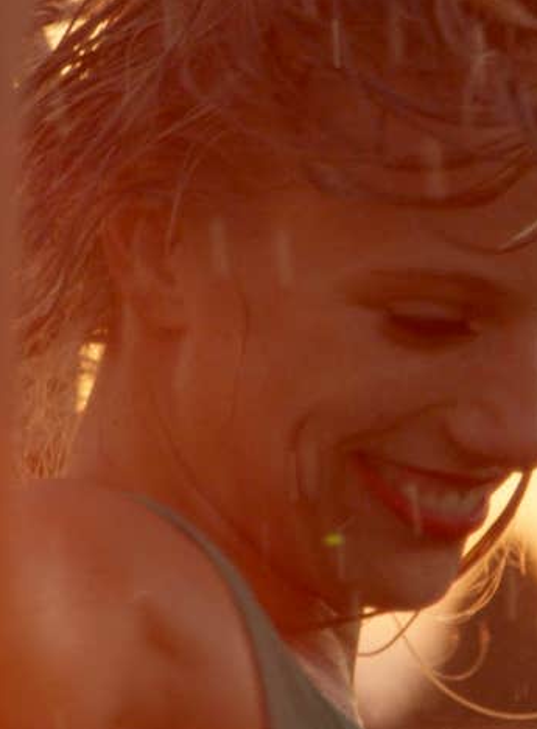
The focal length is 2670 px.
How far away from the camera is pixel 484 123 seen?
2430 mm

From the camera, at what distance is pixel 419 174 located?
2409mm

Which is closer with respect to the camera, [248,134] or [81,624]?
[81,624]

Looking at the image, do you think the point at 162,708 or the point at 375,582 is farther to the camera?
the point at 375,582

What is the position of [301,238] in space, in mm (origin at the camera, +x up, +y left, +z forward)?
(114, -30, 2421)

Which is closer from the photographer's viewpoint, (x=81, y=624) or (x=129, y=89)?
(x=81, y=624)

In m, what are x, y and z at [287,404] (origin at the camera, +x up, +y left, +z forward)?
(-0.04, -0.02, 2.42)

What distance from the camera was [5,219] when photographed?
1716 mm

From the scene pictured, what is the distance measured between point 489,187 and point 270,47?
25 cm

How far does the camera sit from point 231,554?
2560 mm

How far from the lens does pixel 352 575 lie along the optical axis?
2545 mm

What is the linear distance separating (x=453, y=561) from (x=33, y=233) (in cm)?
53

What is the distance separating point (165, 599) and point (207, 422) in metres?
0.40

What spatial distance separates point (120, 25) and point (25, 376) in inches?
17.8

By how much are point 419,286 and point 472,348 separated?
0.29 ft

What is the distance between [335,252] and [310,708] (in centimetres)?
43

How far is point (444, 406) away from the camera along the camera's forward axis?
243 cm

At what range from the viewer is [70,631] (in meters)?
1.91

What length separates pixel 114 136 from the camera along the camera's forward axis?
2543 mm

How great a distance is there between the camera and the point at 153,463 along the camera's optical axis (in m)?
2.52

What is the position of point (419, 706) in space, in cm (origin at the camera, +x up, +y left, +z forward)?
(-186, -82, 1448)
